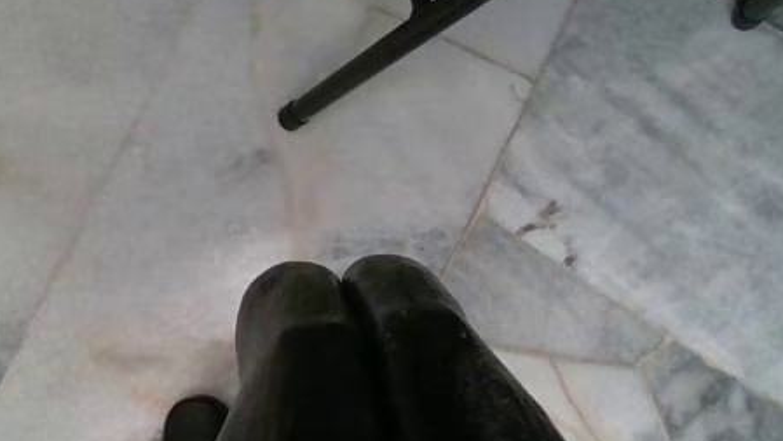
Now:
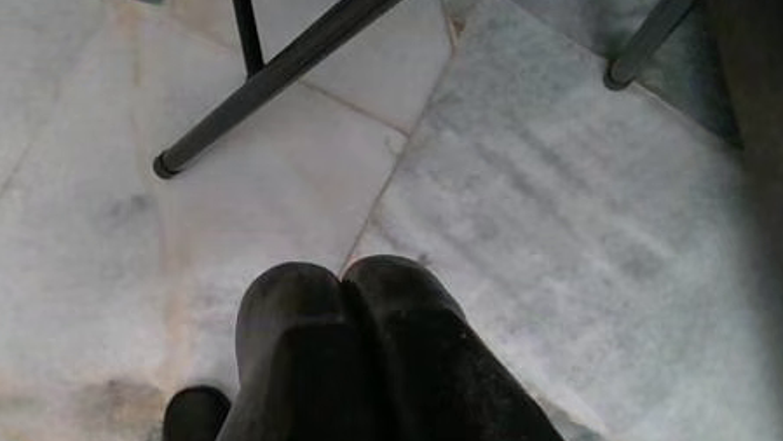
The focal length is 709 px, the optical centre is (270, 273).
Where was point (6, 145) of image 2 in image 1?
[123, 100]
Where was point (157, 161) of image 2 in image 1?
[283, 112]
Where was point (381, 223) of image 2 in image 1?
[508, 171]
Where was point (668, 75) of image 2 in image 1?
out of view
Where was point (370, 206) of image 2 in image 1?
[497, 154]
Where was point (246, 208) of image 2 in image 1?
[371, 158]
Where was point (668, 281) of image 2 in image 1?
out of view
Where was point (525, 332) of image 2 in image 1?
[657, 277]
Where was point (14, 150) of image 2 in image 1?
[132, 106]
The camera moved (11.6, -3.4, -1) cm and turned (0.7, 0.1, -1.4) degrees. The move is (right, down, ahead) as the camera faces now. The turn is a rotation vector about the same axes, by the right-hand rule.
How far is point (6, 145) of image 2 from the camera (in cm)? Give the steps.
Same point in image 1: (123, 100)
Lens distortion: small
Without the rotation = (123, 100) rotated by (-0.7, -0.1, 1.4) degrees = (126, 106)
Disparity in x = 126 - 6 = 120 px
Pixels from centre = 126 - 270 = -144 px
Depth = (focal length · move right - pixels from centre · move ahead) / disparity = (709 · 11.6 - (-144) · (-1)) / 120 = (8224.4 - 144) / 120 = 8080.4 / 120 = 67.3 cm
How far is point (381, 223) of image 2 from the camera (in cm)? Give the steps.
Same point in image 1: (508, 171)
Lens distortion: small
Without the rotation = (508, 171) rotated by (-0.7, -0.1, 1.4) degrees = (509, 186)
Disparity in x = 509 - 381 = 128 px
Pixels from centre = 509 - 270 = 239 px
Depth = (focal length · move right - pixels from centre · move ahead) / disparity = (709 · 11.6 - 239 · (-1)) / 128 = (8224.4 - (-239)) / 128 = 8463.4 / 128 = 66.1 cm
